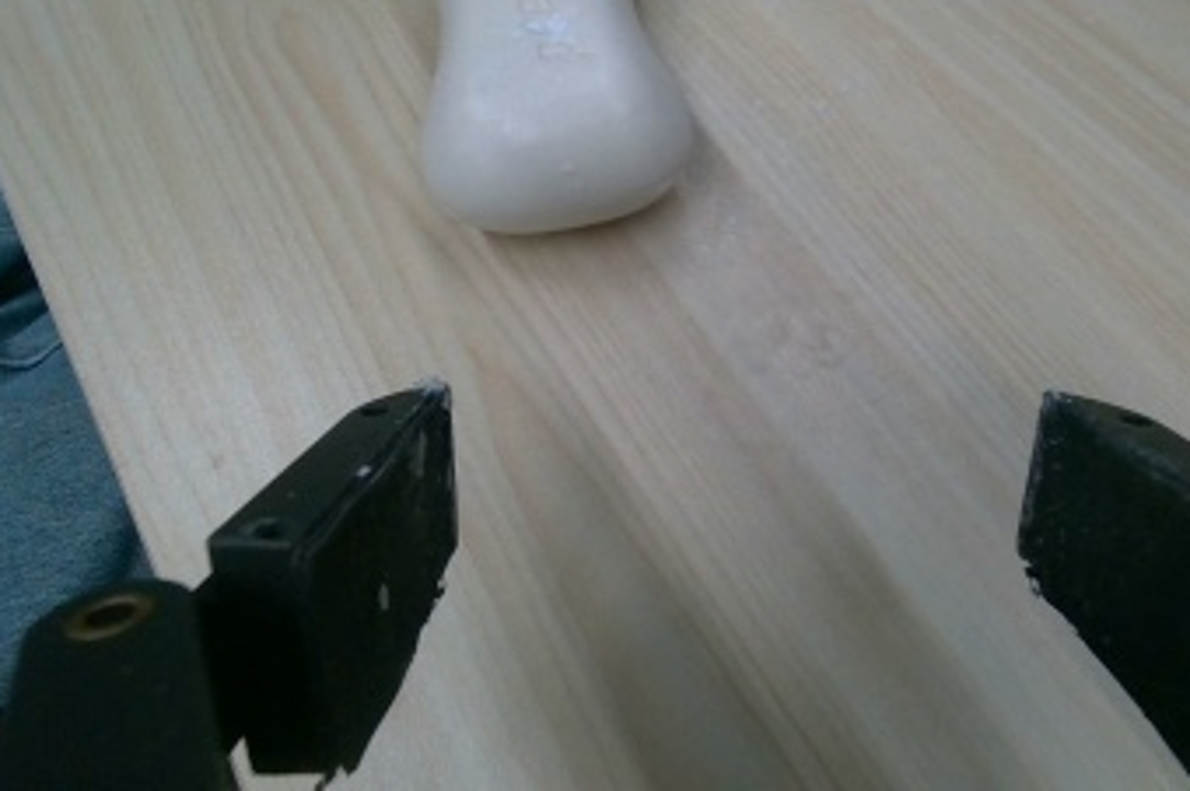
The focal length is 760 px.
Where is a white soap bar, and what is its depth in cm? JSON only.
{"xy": [558, 131], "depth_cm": 13.5}
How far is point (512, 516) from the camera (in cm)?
13.9
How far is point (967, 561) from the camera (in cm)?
13.4
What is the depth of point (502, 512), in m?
0.14
